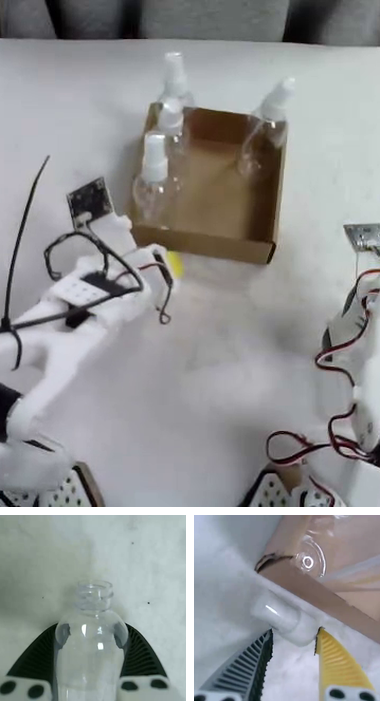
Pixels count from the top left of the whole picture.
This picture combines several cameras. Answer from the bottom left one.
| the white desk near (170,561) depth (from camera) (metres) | 0.106 |
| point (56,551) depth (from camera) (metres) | 0.109 |
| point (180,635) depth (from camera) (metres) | 0.127 |
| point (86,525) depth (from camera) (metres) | 0.102 |
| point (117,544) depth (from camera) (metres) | 0.106 |
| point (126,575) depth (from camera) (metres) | 0.113 |
